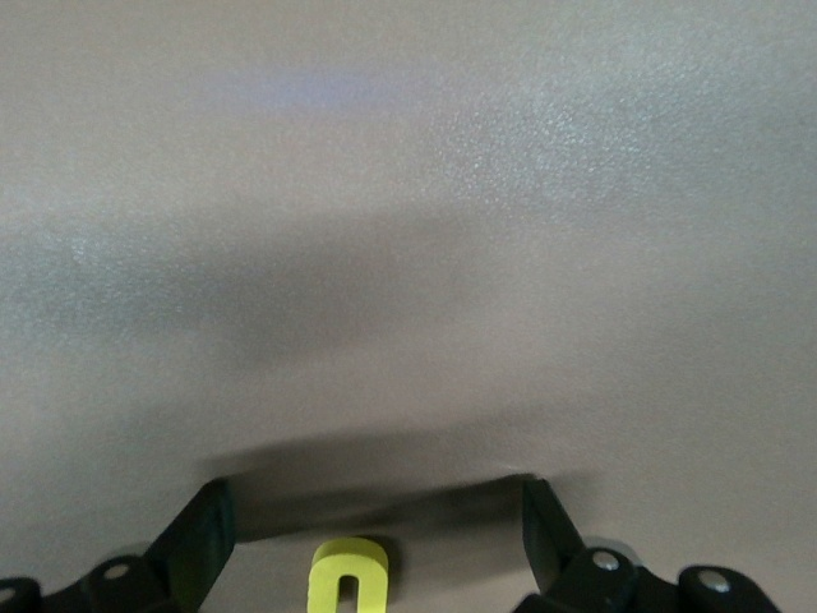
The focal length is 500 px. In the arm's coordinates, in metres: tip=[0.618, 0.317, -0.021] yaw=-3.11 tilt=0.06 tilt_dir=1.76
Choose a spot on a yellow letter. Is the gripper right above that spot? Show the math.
Yellow letter: at (347, 577)
Where the gripper would land: (378, 488)
Error right in the picture ≈ -0.010 m
Error up in the picture ≈ -0.021 m
Picture right, in the arm's axes = (cos(yaw), sin(yaw)) = (cos(-3.11), sin(-3.11)) = (-1.000, -0.032)
Picture up, in the arm's axes = (-sin(yaw), cos(yaw)) = (0.032, -1.000)
Move = error right × picture right + error up × picture up = -0.010 × (-1.000, -0.032) + (-0.021) × (0.032, -1.000) = (0.009, 0.021) m
New position = tip + move = (0.618, 0.317) + (0.009, 0.021) = (0.627, 0.338) m
Distance to move = √(0.009² + 0.021²) = 0.023 m
Lined up (within 0.02 m)? 0.023 ≥ 0.02, so no
